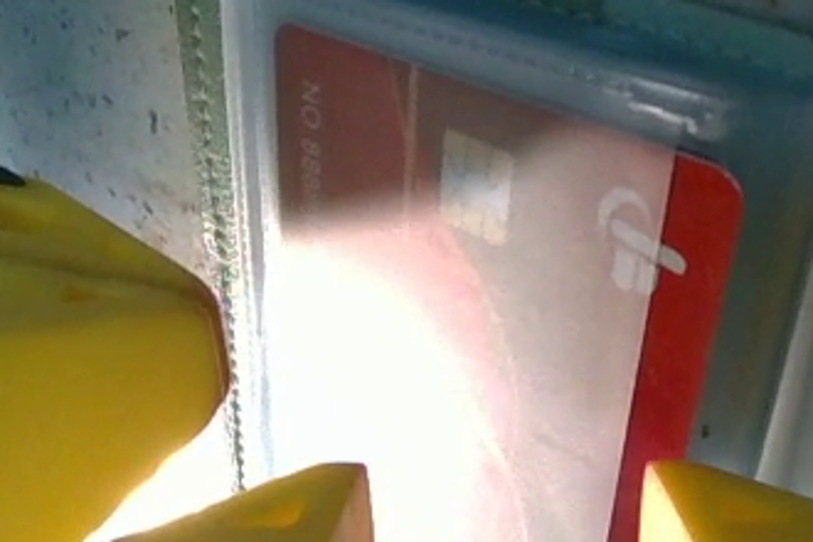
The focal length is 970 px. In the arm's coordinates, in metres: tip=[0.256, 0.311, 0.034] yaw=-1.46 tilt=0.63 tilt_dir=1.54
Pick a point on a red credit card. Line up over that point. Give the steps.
Red credit card: pixel (496, 279)
Where the gripper would land: (573, 444)
Error right in the picture ≈ -0.009 m
Error up in the picture ≈ 0.017 m
Picture right, in the arm's axes = (cos(yaw), sin(yaw)) = (cos(-1.46), sin(-1.46)) = (0.111, -0.994)
Picture up, in the arm's axes = (-sin(yaw), cos(yaw)) = (0.994, 0.111)
Move = error right × picture right + error up × picture up = -0.009 × (0.111, -0.994) + 0.017 × (0.994, 0.111) = (0.016, 0.011) m
New position = tip + move = (0.256, 0.311) + (0.016, 0.011) = (0.272, 0.322) m
Length of the move = √(0.016² + 0.011²) = 0.019 m
Already lined up (within 0.02 m)? 0.019 < 0.02, so yes
